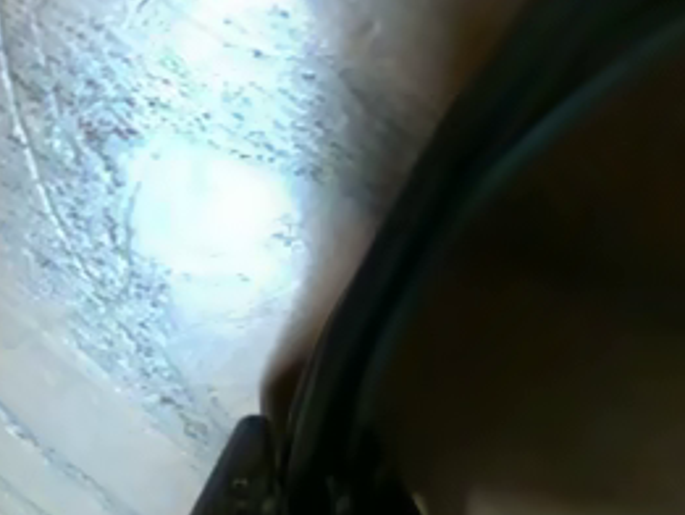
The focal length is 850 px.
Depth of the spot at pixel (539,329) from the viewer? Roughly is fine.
Around 9 centimetres.
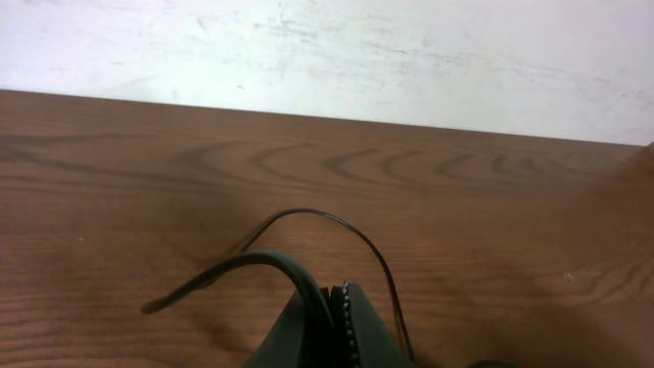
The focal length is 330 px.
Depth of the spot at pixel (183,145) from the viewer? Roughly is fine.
Around 45 centimetres.
